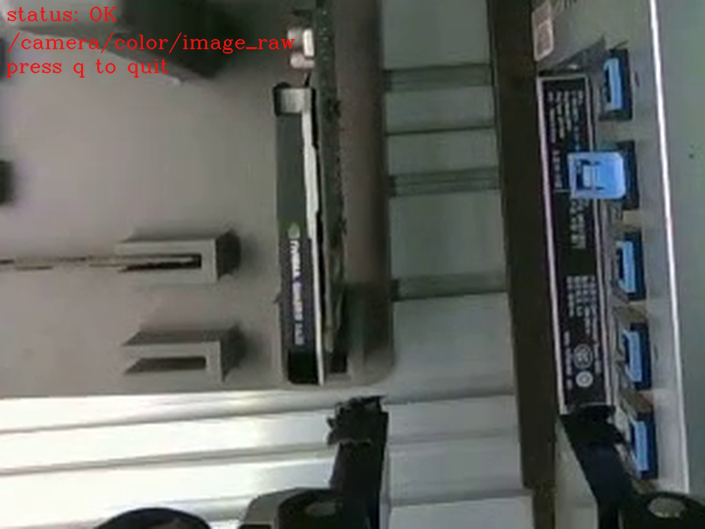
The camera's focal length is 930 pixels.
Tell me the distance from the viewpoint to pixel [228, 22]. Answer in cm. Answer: About 34.0 cm
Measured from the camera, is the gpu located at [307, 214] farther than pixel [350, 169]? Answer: No
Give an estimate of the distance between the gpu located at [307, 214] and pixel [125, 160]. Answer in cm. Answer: About 10.7 cm
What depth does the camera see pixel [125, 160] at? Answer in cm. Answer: About 34.9 cm
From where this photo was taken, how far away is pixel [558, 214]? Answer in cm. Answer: About 33.1 cm
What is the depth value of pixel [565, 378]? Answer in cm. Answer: About 33.9 cm
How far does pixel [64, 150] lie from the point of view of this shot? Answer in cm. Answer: About 34.9 cm
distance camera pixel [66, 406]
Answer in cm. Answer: About 36.8 cm
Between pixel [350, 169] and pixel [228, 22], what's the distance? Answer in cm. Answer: About 7.1 cm
